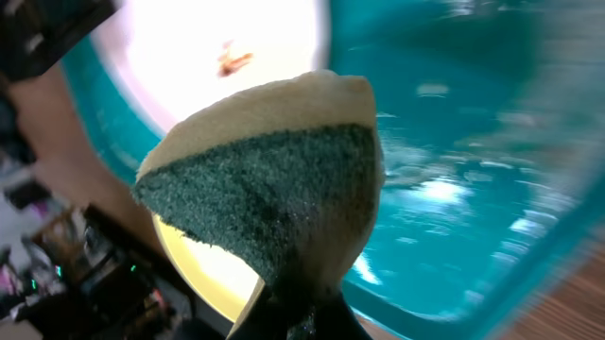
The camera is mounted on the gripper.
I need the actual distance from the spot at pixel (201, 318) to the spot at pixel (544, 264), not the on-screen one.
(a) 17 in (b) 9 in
(a)

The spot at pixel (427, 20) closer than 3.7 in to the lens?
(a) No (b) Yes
(a)

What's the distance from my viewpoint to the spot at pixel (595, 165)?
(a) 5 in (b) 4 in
(a)

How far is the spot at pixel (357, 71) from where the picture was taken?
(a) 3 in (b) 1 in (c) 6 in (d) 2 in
(c)

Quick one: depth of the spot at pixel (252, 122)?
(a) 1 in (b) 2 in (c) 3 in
(c)

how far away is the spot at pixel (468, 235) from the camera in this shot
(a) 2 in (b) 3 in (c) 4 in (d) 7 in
(d)

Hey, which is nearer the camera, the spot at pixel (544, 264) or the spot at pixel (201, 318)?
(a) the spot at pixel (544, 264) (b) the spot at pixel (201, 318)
(a)

